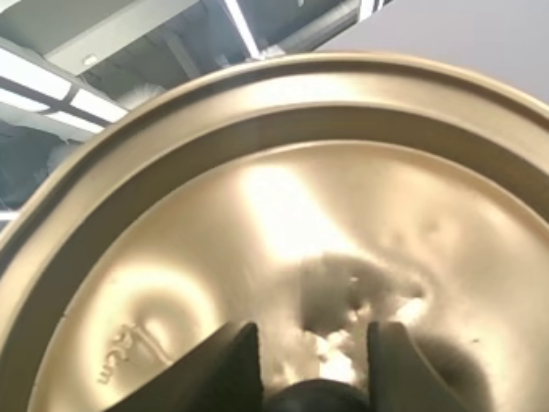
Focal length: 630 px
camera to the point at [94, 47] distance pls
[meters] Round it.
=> Roughly 2.69 meters.
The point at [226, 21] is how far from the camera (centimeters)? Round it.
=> The camera is 304 centimeters from the point at [226, 21].
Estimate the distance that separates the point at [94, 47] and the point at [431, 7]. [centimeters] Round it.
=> About 249 centimeters.
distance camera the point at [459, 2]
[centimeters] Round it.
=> Looks like 40 centimeters.
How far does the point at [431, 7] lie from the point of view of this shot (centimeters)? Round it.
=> 40 centimeters.
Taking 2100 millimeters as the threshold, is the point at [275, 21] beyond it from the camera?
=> Yes
